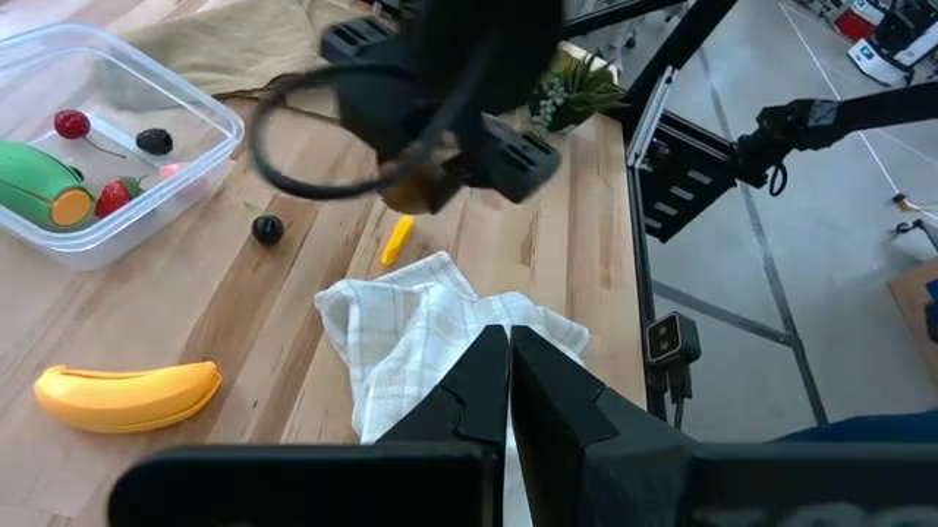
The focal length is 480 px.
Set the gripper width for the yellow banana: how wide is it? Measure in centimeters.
3.6
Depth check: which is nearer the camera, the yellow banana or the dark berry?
yellow banana
